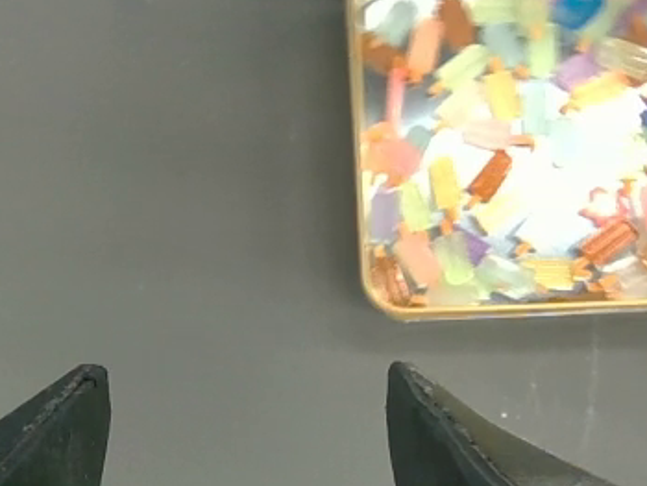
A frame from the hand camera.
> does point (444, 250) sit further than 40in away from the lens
No
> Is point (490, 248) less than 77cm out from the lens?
Yes
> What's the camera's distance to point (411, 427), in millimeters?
126mm
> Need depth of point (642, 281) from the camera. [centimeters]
37.7cm
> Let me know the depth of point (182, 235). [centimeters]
41.6cm
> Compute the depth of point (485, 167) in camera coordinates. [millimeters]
398mm
